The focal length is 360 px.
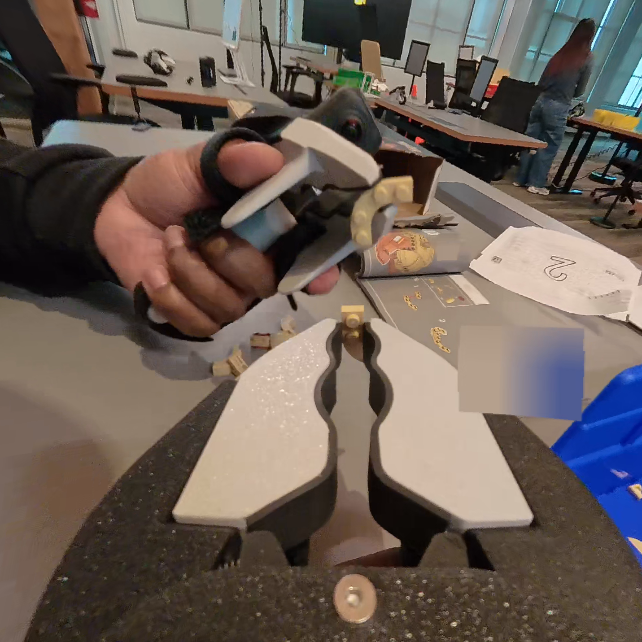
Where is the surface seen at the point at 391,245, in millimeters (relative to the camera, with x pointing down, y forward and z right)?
(-72, 350, 71)

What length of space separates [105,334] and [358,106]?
23.3cm

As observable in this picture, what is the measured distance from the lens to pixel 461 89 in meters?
4.453

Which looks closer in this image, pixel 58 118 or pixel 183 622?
pixel 183 622

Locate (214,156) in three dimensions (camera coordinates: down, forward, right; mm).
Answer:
(-72, 173, -46)

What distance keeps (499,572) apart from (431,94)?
14.785ft

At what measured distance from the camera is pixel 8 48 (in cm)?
170.3

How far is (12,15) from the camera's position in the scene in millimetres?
1796

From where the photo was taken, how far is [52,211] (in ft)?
0.765

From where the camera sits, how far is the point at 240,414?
0.279 ft

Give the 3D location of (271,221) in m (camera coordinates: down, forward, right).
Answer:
(-0.051, 0.197, -0.024)

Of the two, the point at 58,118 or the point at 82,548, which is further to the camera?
the point at 58,118

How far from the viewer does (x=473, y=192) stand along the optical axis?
0.682m

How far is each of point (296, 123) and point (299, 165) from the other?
0.027 m

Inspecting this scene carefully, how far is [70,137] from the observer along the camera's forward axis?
0.628 m

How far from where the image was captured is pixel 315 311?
1.034 ft

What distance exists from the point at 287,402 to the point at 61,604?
0.050 meters

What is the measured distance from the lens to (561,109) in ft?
10.984

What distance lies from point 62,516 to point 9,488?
0.031m

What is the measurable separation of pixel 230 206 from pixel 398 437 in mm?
151
